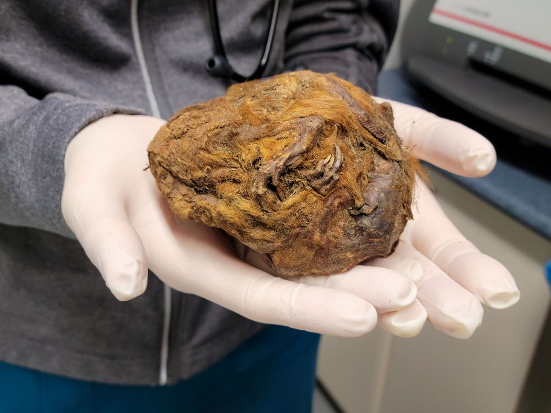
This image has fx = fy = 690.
Of the two, the spot at pixel column 94, row 163 and the spot at pixel column 128, row 23, the farther is the spot at pixel column 128, row 23.
Relative to the camera, the mummified animal specimen sits at a depth of 347 mm.
The camera sees the white latex glove at column 194, row 247 at a depth of 378 mm.
The Euclidean distance from the white latex glove at column 194, row 247 to the mummified animal specimen at column 291, row 172 measures 73 mm.
Along the camera's viewing axis, the spot at pixel column 203, row 286 is 371 mm out.
The spot at pixel column 19, row 190 is at a depth of 377 mm.
The actual distance between the spot at pixel column 128, row 23 and the spot at pixel column 19, row 190 is close to 125 mm.
distance from the spot at pixel column 203, row 286 to the spot at pixel column 94, row 163 is roughly 88 mm
